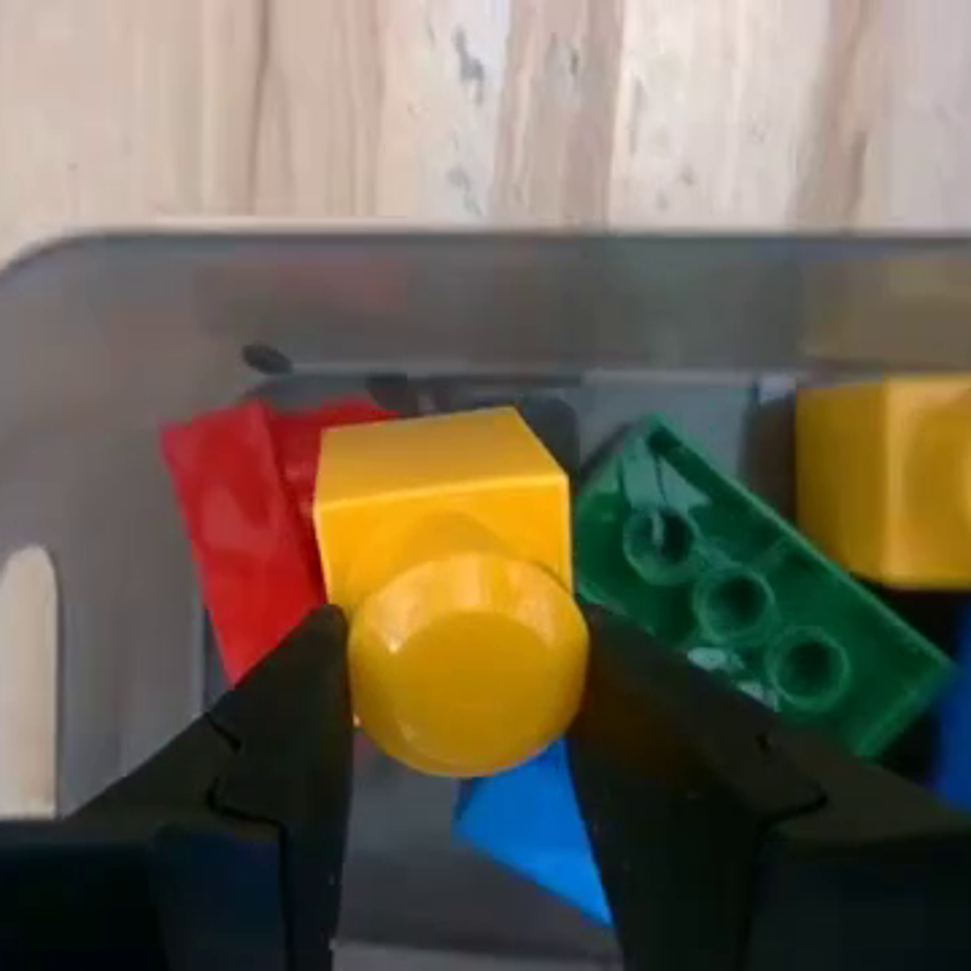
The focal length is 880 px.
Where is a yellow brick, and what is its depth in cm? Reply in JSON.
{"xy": [440, 500], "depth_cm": 10.4}
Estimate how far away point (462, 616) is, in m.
0.09
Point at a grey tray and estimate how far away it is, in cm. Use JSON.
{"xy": [84, 351], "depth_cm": 11.7}
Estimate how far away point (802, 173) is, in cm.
16.7
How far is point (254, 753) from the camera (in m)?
0.07
